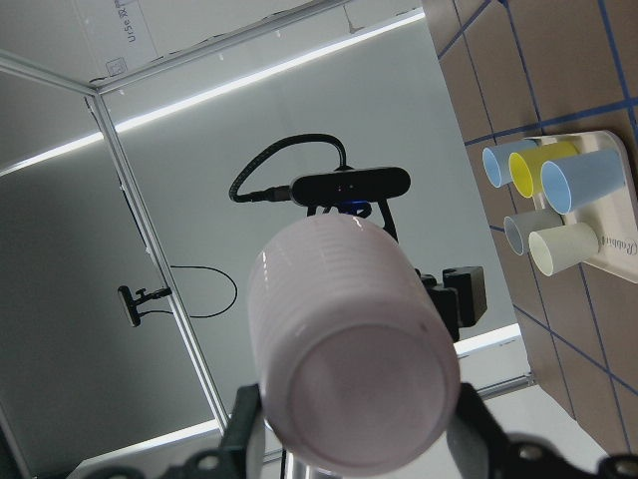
Is point (278, 28) nearer than 81 centimeters to the camera or not? (yes/no)
no
Estimate the distance between the camera and point (315, 78). Report lengths in centimeters.
222
Give the depth of point (160, 265) relative to the camera. Report lengths in centimeters.
134
Tell me how far into the scene point (563, 346) sits, measured from the camera. Report lengths in centimeters.
103
Compute the depth of point (57, 195) in camera coordinates. Report lengths in centimeters.
234
